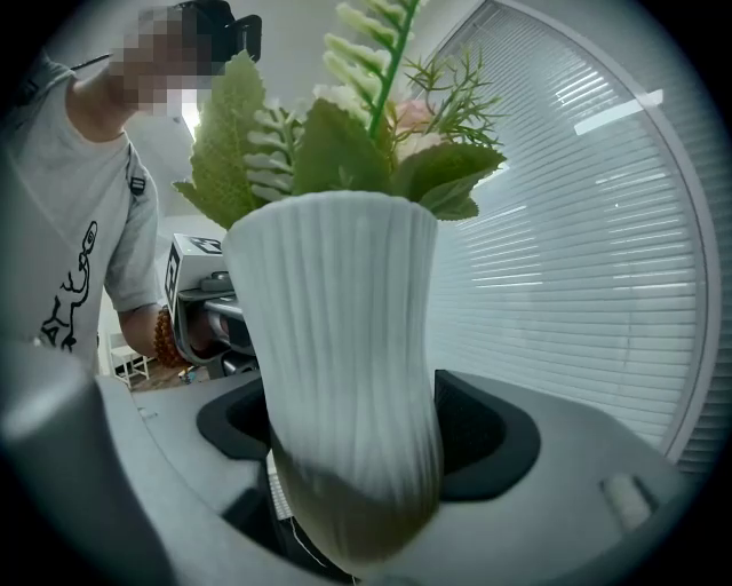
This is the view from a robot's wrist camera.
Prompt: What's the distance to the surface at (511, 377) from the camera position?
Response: 13.4in.

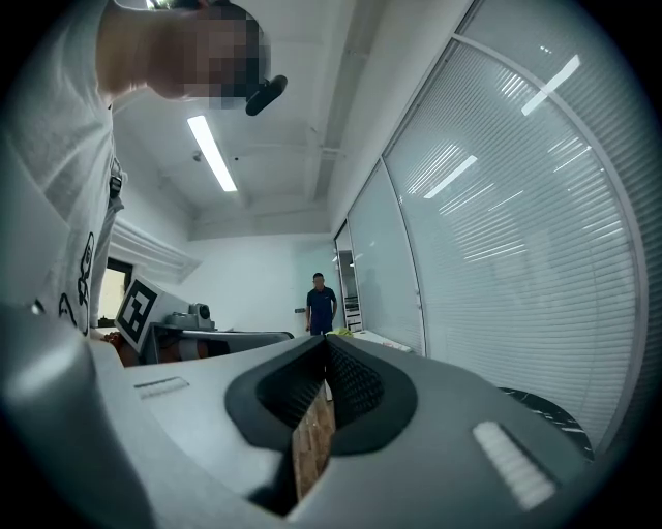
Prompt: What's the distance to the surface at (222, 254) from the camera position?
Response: 113.0in.

